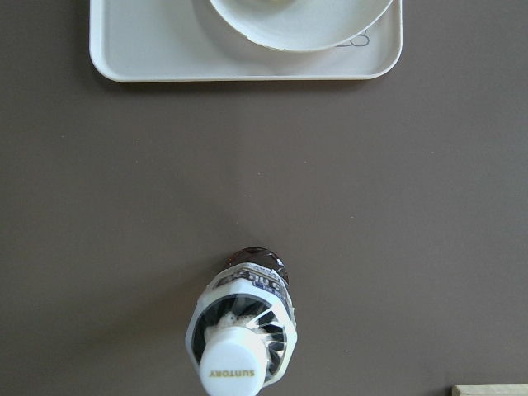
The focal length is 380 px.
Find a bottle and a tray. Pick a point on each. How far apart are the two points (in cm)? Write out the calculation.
Bottle: pixel (241, 337), depth: about 17.8 cm
Tray: pixel (151, 40), depth: about 38.6 cm
Gap across the image: about 24.7 cm
Depth gap = 38.6 - 17.8 = 20.8 cm
Straight-line distance = sqrt(gap across the image^2 + depth gap^2) = sqrt(24.7^2 + 20.8^2) = 32.3 cm
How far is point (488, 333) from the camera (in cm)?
37.1
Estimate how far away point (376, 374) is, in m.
0.374
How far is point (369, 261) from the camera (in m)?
0.376
